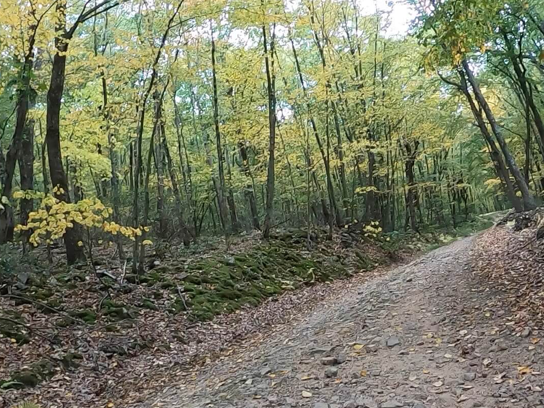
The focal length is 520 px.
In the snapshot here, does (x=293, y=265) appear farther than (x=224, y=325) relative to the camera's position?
Yes

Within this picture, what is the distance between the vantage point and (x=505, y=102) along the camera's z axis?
2768 centimetres

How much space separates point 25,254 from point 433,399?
9634mm

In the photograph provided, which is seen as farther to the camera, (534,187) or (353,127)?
(534,187)

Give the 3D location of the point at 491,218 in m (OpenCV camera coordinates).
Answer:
(9.21, 0.61, 22.14)

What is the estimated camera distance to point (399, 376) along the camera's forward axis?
16.4 ft

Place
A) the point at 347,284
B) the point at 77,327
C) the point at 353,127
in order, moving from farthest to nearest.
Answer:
1. the point at 353,127
2. the point at 347,284
3. the point at 77,327

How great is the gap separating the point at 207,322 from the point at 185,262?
312 centimetres

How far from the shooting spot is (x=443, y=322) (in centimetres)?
644

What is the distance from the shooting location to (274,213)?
2749cm

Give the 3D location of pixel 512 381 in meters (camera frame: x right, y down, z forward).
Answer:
(2.02, 1.49, 4.39)

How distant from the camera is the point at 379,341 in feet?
20.3

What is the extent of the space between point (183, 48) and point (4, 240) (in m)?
6.61

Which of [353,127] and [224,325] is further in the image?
[353,127]

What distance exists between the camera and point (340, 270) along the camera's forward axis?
1581 centimetres

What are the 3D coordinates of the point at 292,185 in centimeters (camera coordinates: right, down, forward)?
(100, -91, 2613)

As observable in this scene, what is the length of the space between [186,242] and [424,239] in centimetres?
1422

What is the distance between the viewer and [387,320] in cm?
716

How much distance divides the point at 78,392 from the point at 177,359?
171 centimetres

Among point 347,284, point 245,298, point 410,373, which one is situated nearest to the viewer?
point 410,373

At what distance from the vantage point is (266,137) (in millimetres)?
18841

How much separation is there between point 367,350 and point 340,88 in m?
16.1

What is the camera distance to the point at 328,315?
8.76 m
